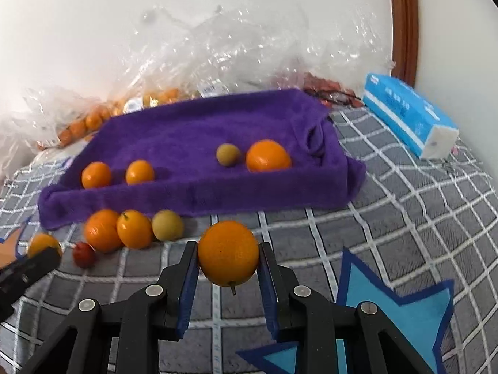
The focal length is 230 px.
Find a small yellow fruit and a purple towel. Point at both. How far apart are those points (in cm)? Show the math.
Small yellow fruit: pixel (168, 225), depth ≈ 18.0 cm
Purple towel: pixel (178, 139), depth ≈ 31.3 cm
Gap across the image ≈ 10.5 cm
Depth gap = 31.3 - 18.0 = 13.3 cm
Distance = √(gap across the image² + depth gap²) = √(10.5² + 13.3²) = 16.9 cm
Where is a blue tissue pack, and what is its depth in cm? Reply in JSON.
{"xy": [415, 120], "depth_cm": 20.1}
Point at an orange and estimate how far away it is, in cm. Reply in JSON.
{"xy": [133, 226], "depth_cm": 17.1}
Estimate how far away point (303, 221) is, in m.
0.185
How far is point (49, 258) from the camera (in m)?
0.126
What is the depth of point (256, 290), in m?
0.148
